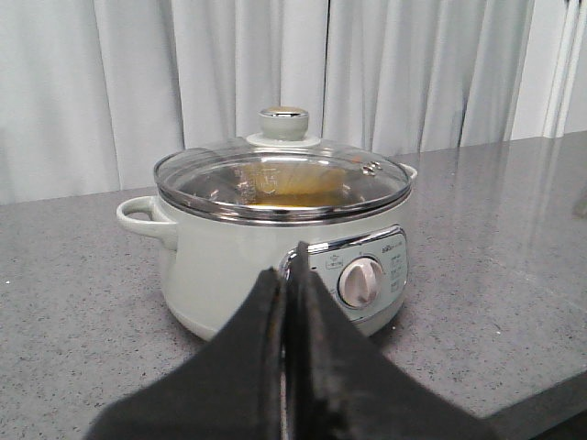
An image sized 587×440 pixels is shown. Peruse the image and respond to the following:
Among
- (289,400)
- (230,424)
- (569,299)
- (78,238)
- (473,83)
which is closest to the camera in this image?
(230,424)

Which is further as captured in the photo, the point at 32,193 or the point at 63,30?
the point at 32,193

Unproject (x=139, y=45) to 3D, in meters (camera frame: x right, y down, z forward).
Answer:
(-0.251, -0.251, 0.736)

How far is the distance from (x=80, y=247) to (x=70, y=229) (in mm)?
68

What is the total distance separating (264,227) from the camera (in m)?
0.324

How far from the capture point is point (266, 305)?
0.101m

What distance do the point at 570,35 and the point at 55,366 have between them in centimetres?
124.6

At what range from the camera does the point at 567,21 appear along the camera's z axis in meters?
1.086

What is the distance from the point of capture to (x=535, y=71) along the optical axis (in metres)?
1.130

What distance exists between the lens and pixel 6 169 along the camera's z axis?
2.371 feet

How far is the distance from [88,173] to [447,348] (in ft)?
2.102

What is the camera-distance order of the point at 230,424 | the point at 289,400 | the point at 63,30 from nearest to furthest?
the point at 230,424, the point at 289,400, the point at 63,30

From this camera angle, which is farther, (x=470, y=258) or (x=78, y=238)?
(x=78, y=238)

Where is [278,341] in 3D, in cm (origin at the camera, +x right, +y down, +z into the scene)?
(-0.4, 3.1, 9.9)

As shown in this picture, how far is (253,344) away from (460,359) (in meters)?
0.360

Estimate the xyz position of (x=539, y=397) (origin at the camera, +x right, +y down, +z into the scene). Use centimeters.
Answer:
(19.2, 15.4, 35.4)

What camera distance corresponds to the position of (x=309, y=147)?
40.1cm

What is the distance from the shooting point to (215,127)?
837 millimetres

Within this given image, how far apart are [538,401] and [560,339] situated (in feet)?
0.278

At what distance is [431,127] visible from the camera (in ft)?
3.456

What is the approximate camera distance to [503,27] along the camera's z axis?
3.431 feet

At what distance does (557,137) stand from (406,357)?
104.5cm

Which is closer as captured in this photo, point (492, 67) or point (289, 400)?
point (289, 400)
